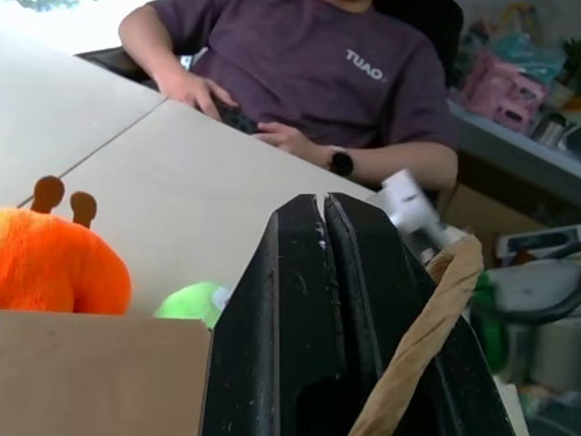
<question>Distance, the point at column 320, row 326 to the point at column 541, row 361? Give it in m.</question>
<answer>0.277 m.</answer>
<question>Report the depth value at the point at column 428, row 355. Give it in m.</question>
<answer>0.060 m.</answer>
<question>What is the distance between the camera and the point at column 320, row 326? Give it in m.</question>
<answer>0.063 m.</answer>
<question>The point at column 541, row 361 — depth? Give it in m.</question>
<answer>0.299 m.</answer>
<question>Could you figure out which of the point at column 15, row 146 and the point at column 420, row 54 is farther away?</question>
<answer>The point at column 420, row 54.</answer>
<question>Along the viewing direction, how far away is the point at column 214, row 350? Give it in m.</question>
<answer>0.069 m.</answer>
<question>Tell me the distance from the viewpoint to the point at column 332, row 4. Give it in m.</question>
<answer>0.924 m.</answer>
